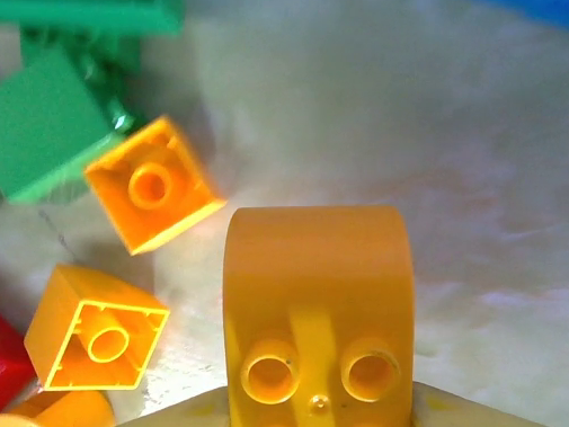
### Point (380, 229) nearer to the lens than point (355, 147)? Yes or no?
Yes.

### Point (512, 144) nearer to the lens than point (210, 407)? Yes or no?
No.

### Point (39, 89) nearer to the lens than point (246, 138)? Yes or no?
Yes.

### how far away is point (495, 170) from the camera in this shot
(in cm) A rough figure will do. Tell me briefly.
Roughly 15 cm.

